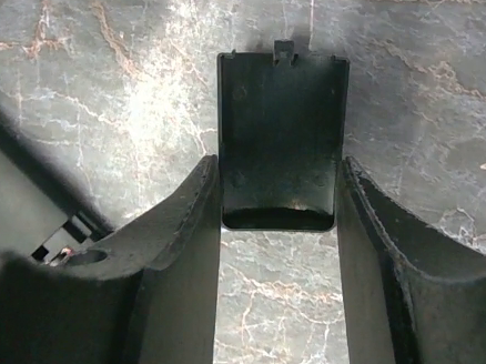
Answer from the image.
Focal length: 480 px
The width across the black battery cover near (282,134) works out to 3.7cm.
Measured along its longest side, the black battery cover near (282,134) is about 5.9cm.
